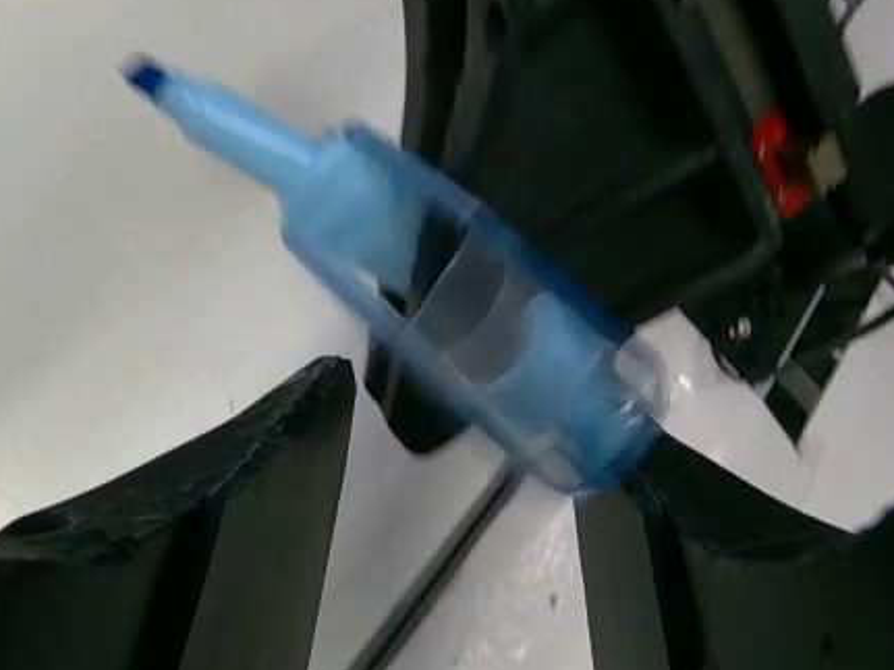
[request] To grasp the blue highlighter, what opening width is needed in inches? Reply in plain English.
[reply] The estimated width of the blue highlighter is 1.1 inches.
